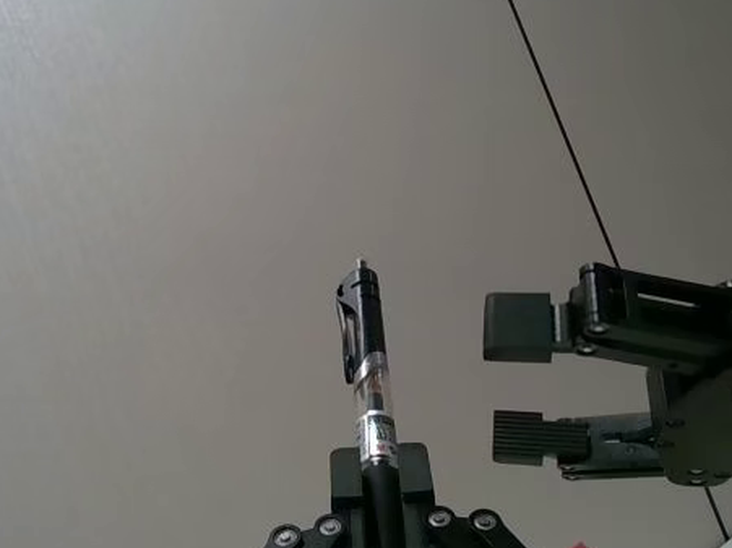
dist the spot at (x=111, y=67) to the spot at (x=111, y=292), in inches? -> 5.7 inches
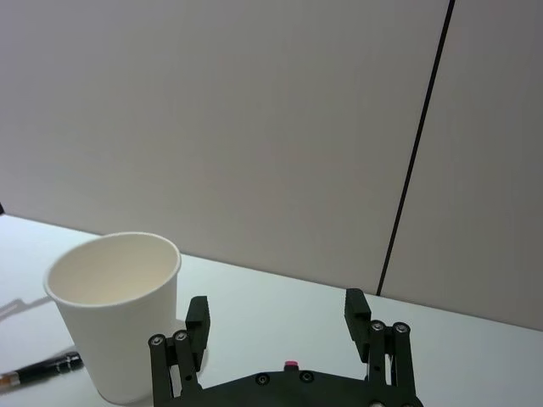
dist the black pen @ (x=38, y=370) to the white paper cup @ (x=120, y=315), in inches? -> 5.4 inches
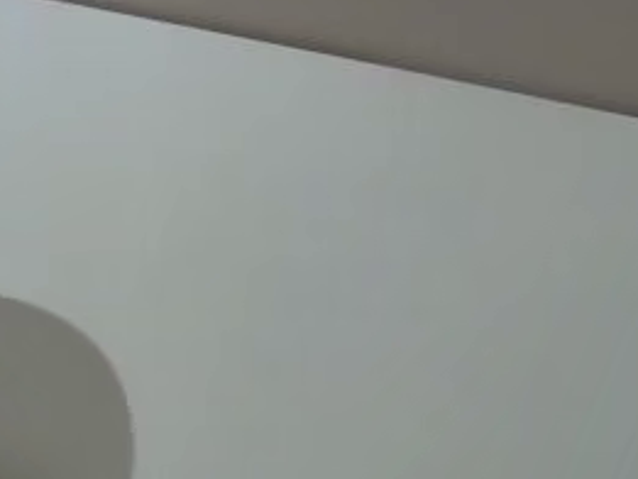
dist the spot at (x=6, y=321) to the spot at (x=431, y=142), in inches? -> 4.6 inches
